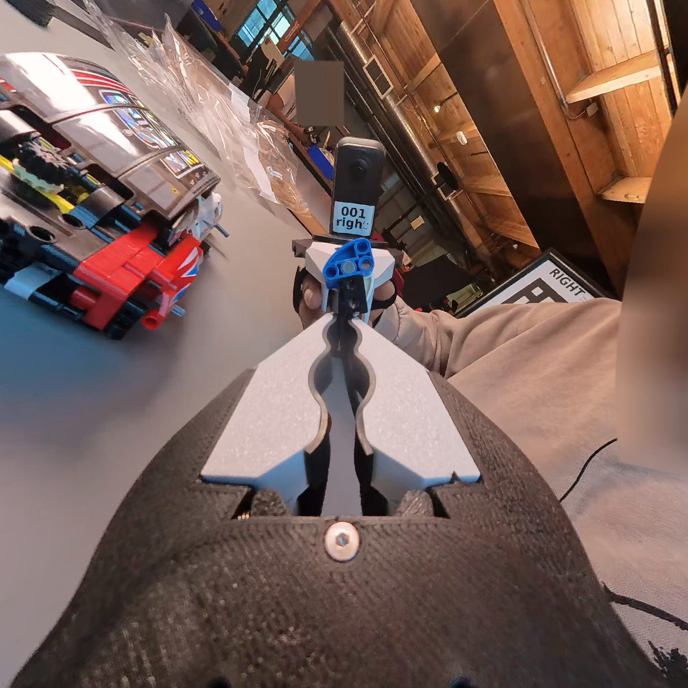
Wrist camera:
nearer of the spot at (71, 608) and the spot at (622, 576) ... the spot at (71, 608)
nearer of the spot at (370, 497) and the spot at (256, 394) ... the spot at (256, 394)
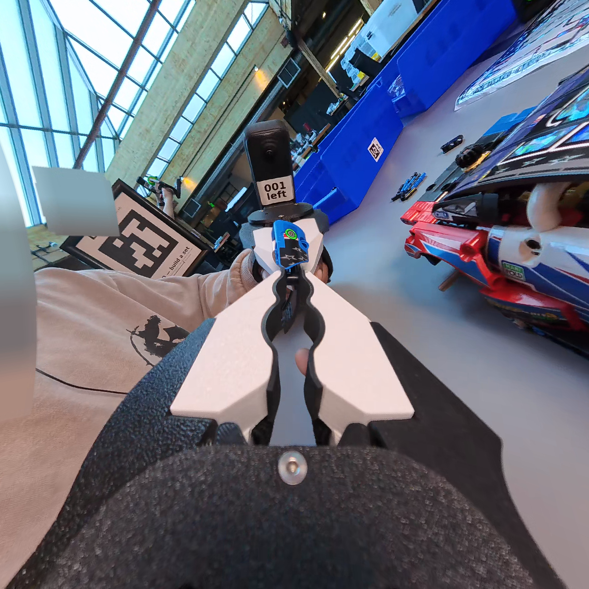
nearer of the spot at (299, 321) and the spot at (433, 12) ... the spot at (299, 321)
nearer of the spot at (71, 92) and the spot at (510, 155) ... the spot at (510, 155)
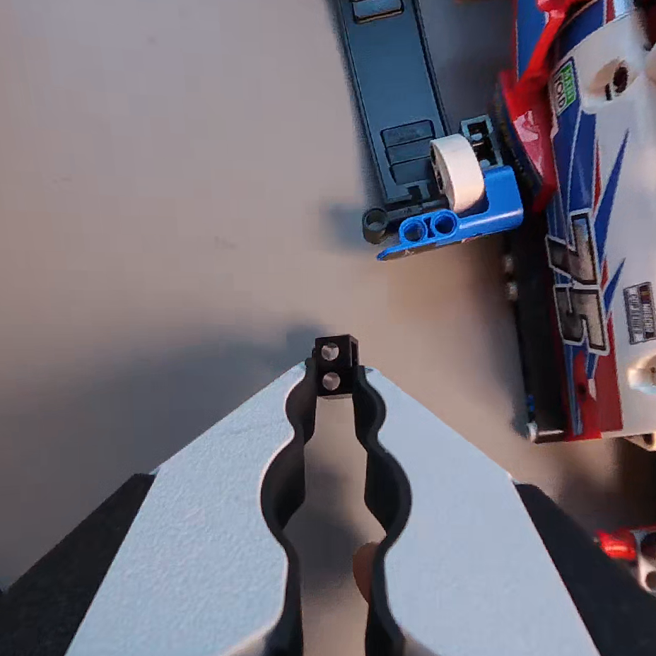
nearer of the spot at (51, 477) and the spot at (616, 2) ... the spot at (616, 2)
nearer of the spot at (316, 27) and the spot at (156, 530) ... the spot at (156, 530)
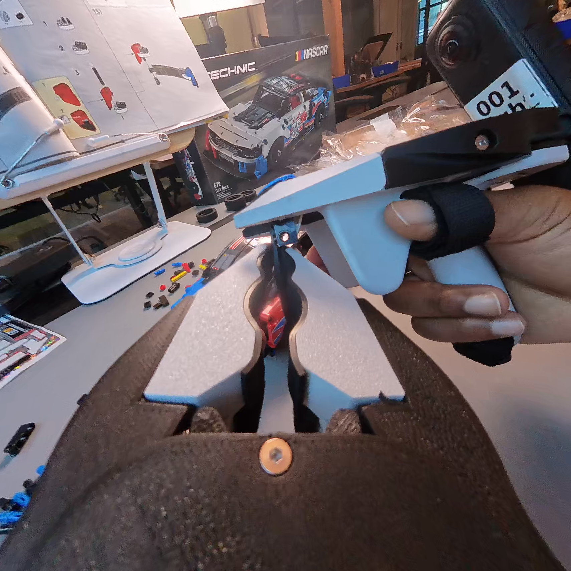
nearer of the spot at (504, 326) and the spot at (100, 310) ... the spot at (504, 326)
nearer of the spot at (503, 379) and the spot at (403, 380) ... the spot at (403, 380)
